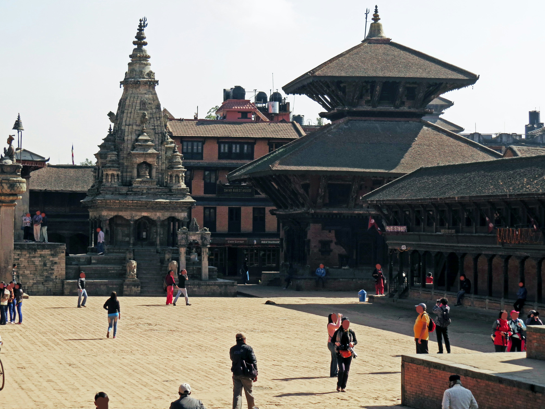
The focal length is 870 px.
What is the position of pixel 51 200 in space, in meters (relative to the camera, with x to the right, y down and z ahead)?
(-17.86, -0.33, 70.50)

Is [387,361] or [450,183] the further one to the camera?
[450,183]

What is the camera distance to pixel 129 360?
983 inches

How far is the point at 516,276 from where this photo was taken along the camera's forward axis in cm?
3644

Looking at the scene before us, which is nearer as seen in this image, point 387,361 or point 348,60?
point 387,361

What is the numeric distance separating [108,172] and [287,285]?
44.4ft

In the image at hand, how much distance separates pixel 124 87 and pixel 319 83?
12992 mm

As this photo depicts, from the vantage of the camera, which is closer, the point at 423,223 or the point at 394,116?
the point at 423,223

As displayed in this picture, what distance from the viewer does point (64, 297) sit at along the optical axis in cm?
4631

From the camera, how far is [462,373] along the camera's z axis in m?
17.4

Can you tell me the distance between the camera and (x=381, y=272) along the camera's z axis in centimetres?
5084

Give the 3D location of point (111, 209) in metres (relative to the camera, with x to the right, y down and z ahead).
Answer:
(-10.05, 0.32, 54.44)

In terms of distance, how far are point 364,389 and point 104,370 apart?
7.09m

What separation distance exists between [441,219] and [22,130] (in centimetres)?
3785

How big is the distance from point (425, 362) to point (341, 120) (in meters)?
41.3

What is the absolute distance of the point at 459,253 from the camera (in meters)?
39.1

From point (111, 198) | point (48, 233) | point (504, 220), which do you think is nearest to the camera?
point (504, 220)

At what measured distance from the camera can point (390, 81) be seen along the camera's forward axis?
5772 cm

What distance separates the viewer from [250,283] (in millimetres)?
67874

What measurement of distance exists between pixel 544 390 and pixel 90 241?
44.5 m

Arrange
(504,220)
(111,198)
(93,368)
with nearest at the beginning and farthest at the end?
(93,368) → (504,220) → (111,198)

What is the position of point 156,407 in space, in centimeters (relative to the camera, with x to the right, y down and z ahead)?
(-246, 428, 1839)

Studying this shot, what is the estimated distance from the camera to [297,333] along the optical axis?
31.7 metres
